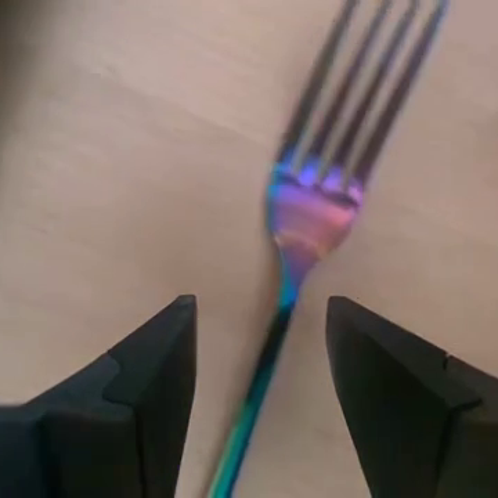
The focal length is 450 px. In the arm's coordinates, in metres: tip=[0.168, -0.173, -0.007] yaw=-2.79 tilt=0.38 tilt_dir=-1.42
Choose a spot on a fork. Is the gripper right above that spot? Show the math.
Fork: pixel (324, 195)
Spot straight below the gripper: (262, 319)
Gap right in the image ≈ 0.017 m
Gap up in the image ≈ 0.032 m
Image right, in the arm's axes = (cos(yaw), sin(yaw)) = (cos(-2.79), sin(-2.79)) = (-0.939, -0.344)
Image up, in the arm's axes = (-sin(yaw), cos(yaw)) = (0.344, -0.939)
Move = gap right × image right + gap up × image up = 0.017 × (-0.939, -0.344) + 0.032 × (0.344, -0.939) = (-0.005, -0.036) m
Target = tip + move = (0.168, -0.173) + (-0.005, -0.036) = (0.163, -0.209) m
Length of the move = √((-0.005)² + (-0.036)²) = 0.036 m
Lined up (within 0.02 m)? 0.036 ≥ 0.02, so no
